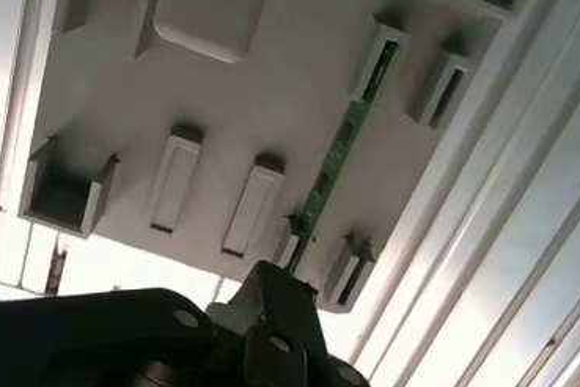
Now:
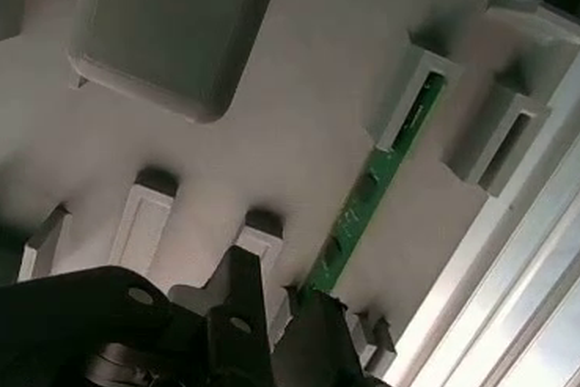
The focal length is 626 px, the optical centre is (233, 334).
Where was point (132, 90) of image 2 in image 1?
[193, 42]
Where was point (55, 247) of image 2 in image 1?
[109, 190]
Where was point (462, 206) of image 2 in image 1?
[421, 148]
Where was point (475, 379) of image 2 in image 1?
[442, 292]
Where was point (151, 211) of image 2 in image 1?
[183, 156]
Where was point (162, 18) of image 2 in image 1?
[211, 0]
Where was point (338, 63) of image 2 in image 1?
[321, 38]
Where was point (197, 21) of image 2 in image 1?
[230, 1]
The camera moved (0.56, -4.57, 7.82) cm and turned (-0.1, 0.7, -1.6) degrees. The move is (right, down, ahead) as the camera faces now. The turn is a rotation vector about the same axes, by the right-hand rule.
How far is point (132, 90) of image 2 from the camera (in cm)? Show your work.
Same point in image 1: (193, 42)
Lens distortion: small
Without the rotation = (193, 42) rotated by (0.1, -0.7, 1.6) degrees = (193, 39)
Parallax in x = 193 - 132 = 61 px
Pixels from centre = 193 - 233 = -40 px
Depth = (focal length · move right - pixels from centre · move ahead) / parallax = (626 · 0.56 - (-40) · 7.82) / 61 = (350.56 - (-312.8)) / 61 = 663.36 / 61 = 10.9 cm
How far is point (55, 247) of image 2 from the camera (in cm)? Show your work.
Same point in image 1: (109, 190)
Lens distortion: small
Without the rotation = (109, 190) rotated by (0.1, -0.7, 1.6) degrees = (105, 185)
Parallax in y = 185 - 247 = -62 px
Pixels from centre = 185 - 334 = -149 px
Depth = (focal length · move down - pixels from centre · move ahead) / parallax = (626 · (-4.57) - (-149) · 7.82) / (-62) = (-2860.82 - (-1165.18)) / (-62) = -1695.64 / (-62) = 27.3 cm
